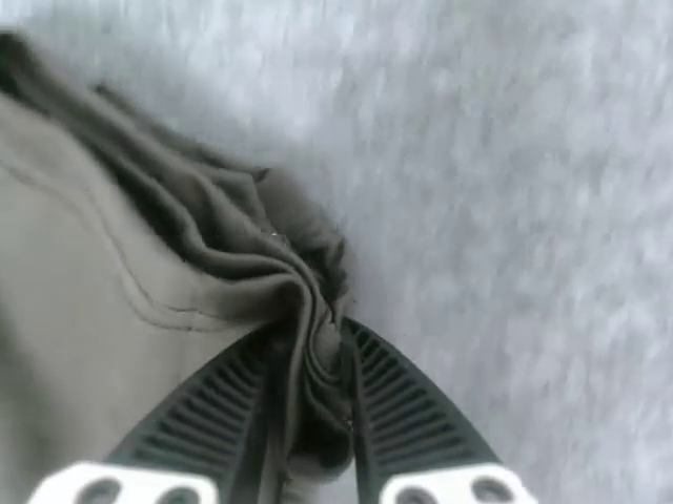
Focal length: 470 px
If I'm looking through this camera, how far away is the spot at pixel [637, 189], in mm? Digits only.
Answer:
144
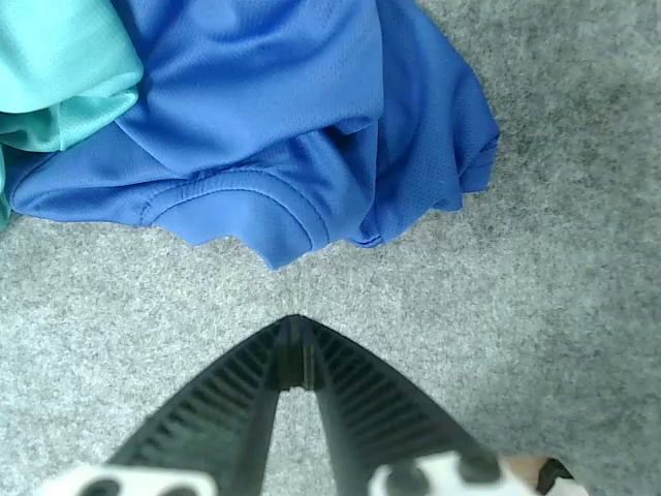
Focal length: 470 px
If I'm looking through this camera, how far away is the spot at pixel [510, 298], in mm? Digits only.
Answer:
200
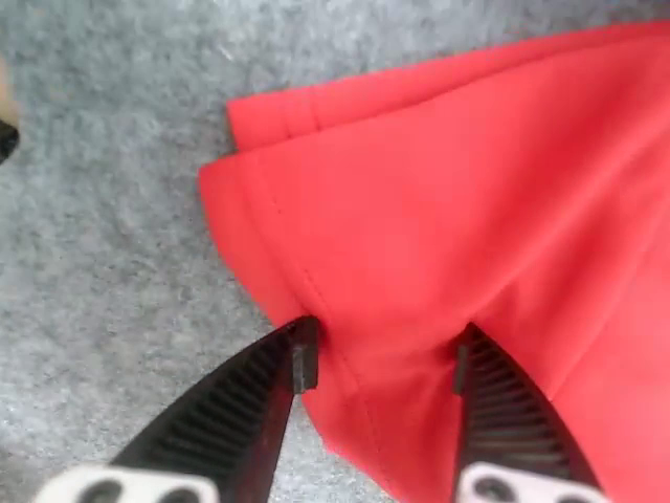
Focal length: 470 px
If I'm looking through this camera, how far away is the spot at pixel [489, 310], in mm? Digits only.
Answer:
115
